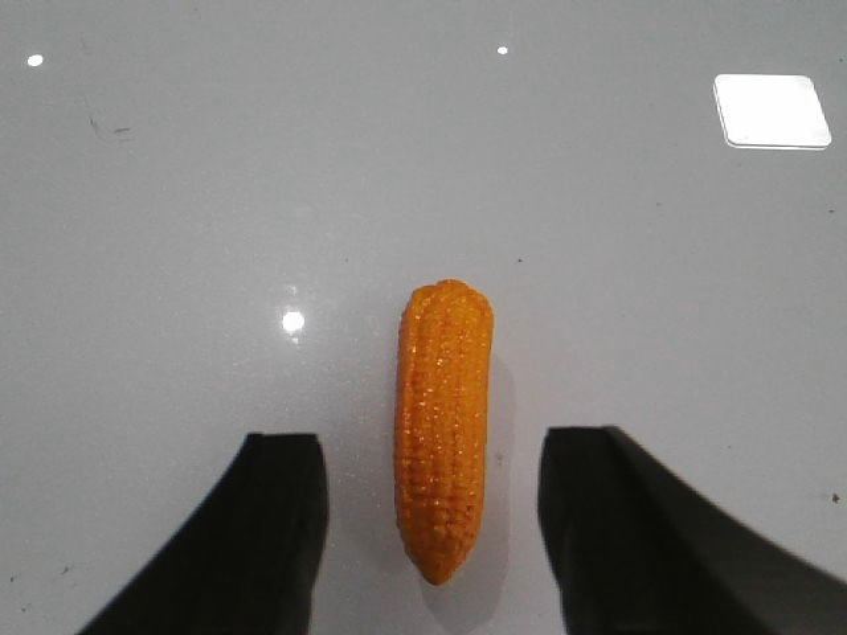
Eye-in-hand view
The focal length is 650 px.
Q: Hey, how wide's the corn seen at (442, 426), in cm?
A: 4.0
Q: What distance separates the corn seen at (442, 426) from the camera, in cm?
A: 27.3
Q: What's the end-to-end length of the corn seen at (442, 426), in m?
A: 0.134
